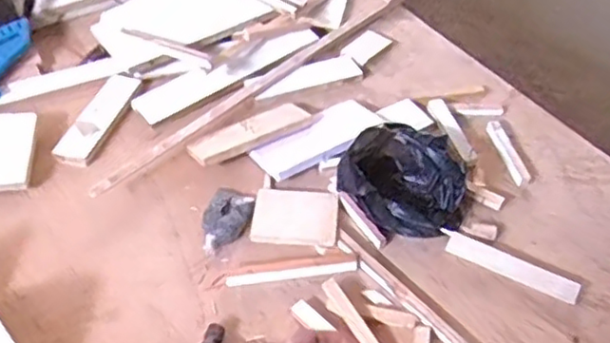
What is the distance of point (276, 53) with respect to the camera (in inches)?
47.56

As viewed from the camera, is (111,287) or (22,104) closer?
(111,287)

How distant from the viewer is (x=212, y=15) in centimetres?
125.1

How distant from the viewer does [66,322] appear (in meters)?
0.879

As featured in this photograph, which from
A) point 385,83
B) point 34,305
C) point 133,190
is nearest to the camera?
point 34,305

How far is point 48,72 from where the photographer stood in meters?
1.191

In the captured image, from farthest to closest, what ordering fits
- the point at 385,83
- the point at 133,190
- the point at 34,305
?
1. the point at 385,83
2. the point at 133,190
3. the point at 34,305

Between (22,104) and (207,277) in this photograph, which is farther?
(22,104)

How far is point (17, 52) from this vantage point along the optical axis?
1.174 m

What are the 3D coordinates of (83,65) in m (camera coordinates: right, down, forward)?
(-0.390, -0.187, 1.203)

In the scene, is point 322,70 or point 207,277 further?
point 322,70

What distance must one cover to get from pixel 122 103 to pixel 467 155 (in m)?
0.579

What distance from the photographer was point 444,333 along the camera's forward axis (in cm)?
85.6

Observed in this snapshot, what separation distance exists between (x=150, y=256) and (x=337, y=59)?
1.694 ft

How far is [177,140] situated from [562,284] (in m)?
0.620

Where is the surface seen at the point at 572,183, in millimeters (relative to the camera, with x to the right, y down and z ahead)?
(429, 19, 1035)

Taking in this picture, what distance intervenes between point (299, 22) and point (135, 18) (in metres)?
0.304

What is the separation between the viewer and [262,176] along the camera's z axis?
3.404ft

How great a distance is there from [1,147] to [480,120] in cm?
77.2

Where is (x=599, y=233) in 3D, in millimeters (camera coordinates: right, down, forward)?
(441, 92, 962)

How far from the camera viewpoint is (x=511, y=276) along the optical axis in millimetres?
920

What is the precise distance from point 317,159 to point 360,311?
272mm

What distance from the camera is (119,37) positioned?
47.00 inches
